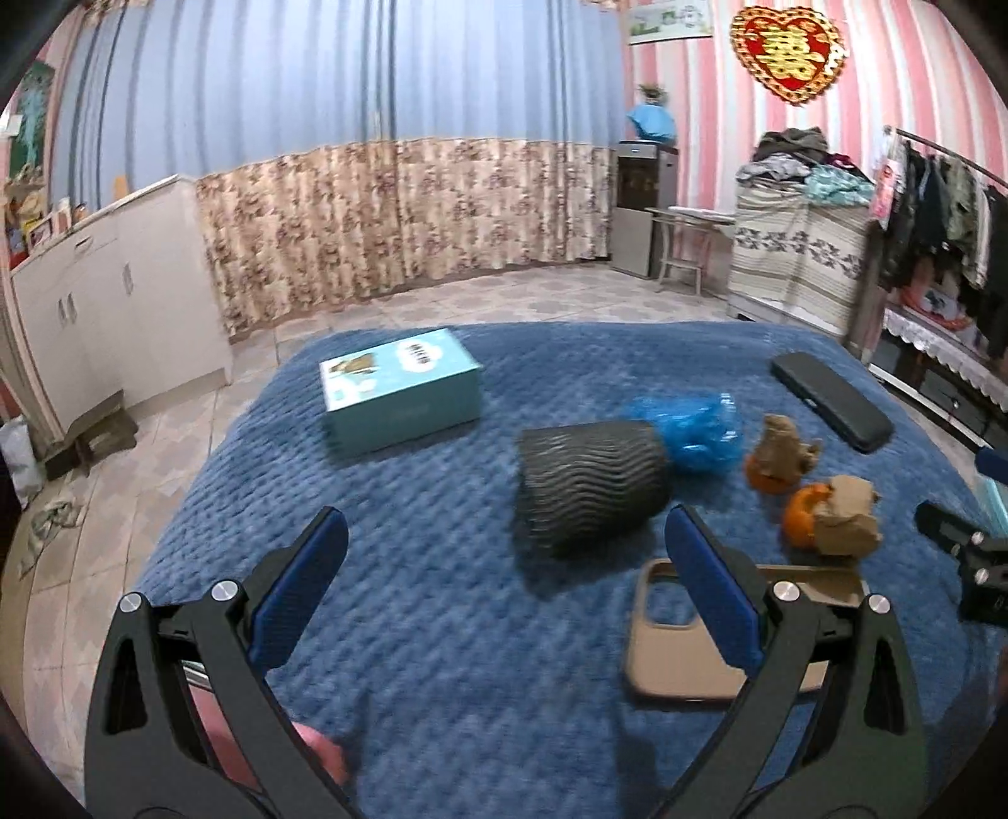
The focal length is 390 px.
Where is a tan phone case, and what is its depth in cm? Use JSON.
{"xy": [687, 649], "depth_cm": 13.8}
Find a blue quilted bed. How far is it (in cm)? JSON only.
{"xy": [441, 630], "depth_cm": 16.0}
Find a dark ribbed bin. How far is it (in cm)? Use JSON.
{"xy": [593, 492], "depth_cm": 18.0}
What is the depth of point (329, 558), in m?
0.093
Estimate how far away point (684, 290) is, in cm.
235.1
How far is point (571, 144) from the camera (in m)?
2.301
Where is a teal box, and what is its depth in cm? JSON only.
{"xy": [397, 397], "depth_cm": 25.3}
